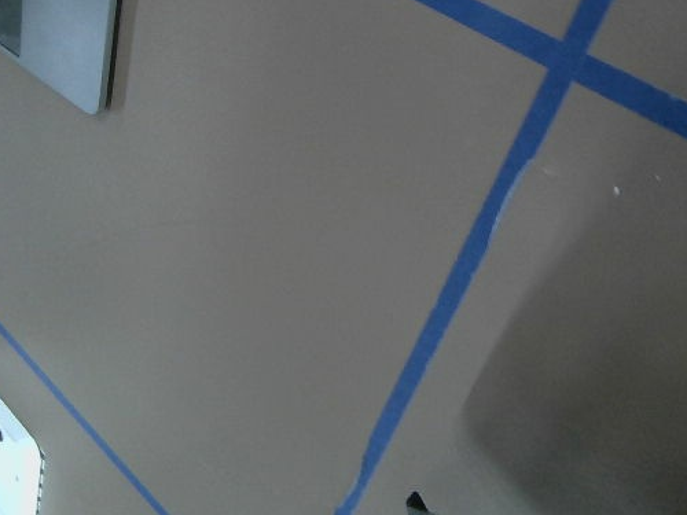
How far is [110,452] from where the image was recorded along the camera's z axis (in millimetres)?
487

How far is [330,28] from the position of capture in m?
0.271

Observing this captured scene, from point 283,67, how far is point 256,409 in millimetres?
192

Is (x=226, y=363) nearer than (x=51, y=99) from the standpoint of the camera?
Yes

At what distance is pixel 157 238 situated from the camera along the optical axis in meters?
0.384

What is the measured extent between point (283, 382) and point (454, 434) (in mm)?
103

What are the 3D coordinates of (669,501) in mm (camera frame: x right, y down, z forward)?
(122, 92, 232)

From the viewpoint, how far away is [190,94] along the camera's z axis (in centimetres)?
33.6

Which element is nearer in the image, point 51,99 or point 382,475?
point 382,475

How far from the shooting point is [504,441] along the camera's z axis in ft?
0.885

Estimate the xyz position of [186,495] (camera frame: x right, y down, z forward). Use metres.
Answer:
(-0.106, 0.160, 0.437)

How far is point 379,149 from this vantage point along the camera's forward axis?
27.0cm

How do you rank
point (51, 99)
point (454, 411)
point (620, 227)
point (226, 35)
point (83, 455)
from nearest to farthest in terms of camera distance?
point (620, 227) → point (454, 411) → point (226, 35) → point (51, 99) → point (83, 455)

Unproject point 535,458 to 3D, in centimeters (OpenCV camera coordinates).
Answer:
(8.0, 8.4, 26.2)

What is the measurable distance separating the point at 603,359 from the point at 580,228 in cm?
5.1

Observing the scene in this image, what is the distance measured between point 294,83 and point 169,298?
0.168 meters

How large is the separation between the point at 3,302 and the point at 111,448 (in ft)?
0.524

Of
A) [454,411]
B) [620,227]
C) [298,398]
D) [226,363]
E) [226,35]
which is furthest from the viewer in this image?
[226,363]

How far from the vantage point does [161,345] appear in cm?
41.0

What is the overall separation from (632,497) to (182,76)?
28.9 cm

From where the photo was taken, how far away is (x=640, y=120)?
20.5 cm

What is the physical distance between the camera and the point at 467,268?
25.9 cm
